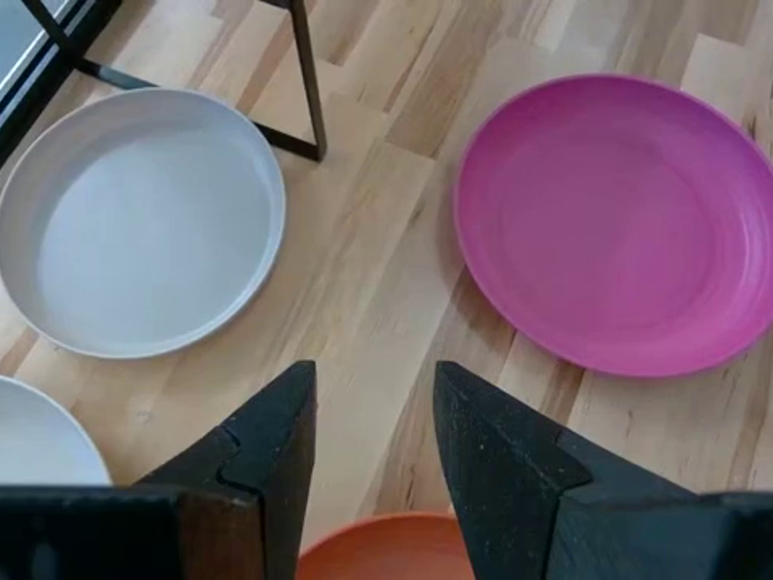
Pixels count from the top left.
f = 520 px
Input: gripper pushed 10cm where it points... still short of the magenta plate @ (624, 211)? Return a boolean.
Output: true
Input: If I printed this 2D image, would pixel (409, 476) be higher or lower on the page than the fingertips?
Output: lower
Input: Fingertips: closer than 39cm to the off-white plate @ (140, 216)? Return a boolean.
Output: true
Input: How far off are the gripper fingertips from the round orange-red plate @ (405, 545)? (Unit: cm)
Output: approx. 19.6cm
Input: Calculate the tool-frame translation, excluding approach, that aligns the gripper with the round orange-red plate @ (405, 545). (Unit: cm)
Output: right by 2.6cm, down by 15.9cm
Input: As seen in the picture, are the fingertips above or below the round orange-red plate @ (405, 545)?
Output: above
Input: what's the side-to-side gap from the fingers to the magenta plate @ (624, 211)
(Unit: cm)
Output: right by 17.4cm
